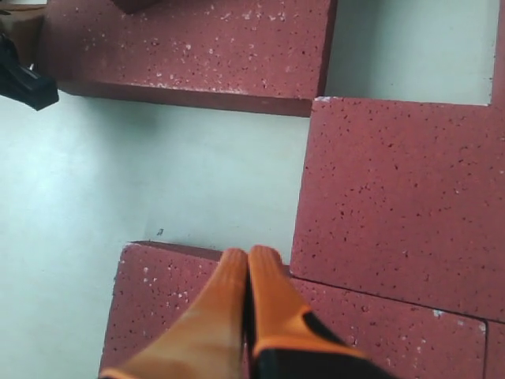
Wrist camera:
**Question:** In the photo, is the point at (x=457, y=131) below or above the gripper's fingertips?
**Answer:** above

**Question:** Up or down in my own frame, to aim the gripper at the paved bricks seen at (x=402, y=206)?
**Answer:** down

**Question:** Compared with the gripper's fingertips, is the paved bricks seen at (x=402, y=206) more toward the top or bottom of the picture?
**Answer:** top

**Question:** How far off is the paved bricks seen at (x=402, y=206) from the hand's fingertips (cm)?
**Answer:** 14.7 centimeters

